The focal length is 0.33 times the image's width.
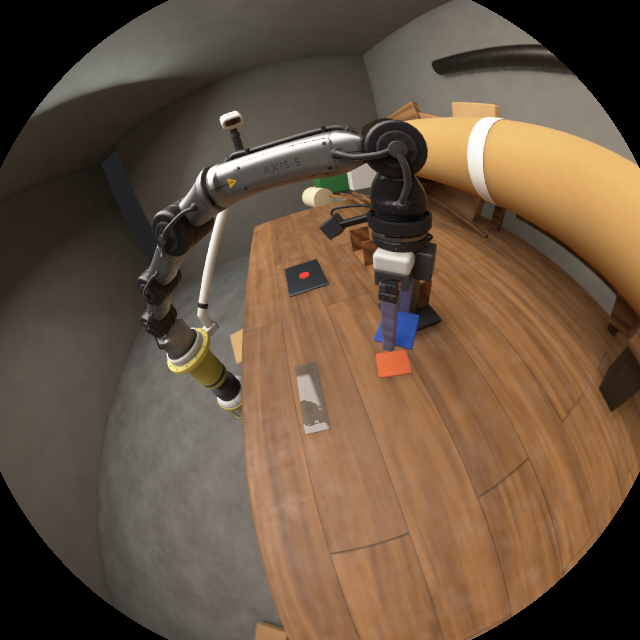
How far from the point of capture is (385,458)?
0.300 meters

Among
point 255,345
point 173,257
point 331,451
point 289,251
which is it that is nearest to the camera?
point 173,257

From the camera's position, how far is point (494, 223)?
2.318ft

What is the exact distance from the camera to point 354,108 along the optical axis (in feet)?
6.415

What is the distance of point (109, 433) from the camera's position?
128.4 centimetres

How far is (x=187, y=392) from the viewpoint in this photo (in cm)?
153.6

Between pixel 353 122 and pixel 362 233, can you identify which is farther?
pixel 353 122

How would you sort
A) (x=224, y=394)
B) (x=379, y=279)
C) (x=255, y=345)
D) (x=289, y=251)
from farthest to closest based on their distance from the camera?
(x=289, y=251) > (x=224, y=394) > (x=255, y=345) > (x=379, y=279)

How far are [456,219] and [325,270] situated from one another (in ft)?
2.543

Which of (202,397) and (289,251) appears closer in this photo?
(289,251)

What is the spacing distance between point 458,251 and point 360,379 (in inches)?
24.69

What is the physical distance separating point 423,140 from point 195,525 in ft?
6.022

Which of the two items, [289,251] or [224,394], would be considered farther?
[289,251]

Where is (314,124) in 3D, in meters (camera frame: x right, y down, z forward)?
(-0.076, -2.711, 2.079)

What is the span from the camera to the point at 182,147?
181.7cm

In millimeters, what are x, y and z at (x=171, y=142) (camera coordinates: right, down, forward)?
(-2061, -2464, 1697)

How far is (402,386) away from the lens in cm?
38.7

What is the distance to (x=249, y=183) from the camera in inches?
7.04

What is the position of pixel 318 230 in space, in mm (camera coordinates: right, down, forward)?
(-8, -450, 1009)

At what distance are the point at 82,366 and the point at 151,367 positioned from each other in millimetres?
973

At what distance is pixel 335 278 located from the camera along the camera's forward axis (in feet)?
2.239

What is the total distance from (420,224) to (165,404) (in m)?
2.167

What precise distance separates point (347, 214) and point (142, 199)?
3.269 metres
